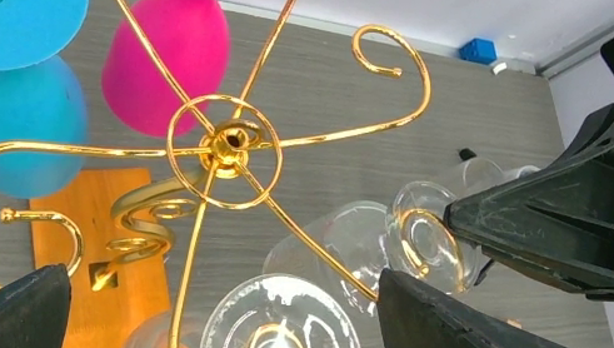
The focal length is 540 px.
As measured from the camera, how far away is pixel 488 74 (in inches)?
35.66

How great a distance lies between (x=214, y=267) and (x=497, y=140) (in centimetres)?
50.3

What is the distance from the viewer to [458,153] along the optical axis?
2.653ft

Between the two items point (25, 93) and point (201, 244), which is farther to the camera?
point (201, 244)

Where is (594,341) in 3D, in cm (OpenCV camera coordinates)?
(40.5, 23.9, 81.3)

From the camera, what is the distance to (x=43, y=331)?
4.68 inches

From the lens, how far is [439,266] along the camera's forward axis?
0.853 feet

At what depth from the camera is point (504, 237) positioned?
264mm

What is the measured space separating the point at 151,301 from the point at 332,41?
1.442 feet

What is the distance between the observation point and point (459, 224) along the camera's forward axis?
263 millimetres

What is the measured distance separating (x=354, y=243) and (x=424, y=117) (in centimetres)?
56.5

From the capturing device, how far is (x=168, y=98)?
1.178ft

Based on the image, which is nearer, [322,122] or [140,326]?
[140,326]

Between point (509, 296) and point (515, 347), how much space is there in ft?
2.37

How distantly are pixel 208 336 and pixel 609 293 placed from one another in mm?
201

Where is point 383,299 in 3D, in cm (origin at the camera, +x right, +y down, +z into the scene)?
(2.0, 3.4, 14.6)

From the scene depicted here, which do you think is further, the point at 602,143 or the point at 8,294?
the point at 602,143

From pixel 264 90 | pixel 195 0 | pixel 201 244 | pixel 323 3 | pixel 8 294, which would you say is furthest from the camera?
pixel 323 3

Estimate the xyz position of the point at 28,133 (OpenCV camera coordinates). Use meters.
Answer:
(-0.148, -0.022, 0.272)

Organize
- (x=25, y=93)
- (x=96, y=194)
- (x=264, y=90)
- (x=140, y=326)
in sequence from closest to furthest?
(x=25, y=93) → (x=140, y=326) → (x=96, y=194) → (x=264, y=90)

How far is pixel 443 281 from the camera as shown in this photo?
25.9cm

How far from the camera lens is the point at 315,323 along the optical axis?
0.680 ft

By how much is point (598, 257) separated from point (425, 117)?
54.6 centimetres
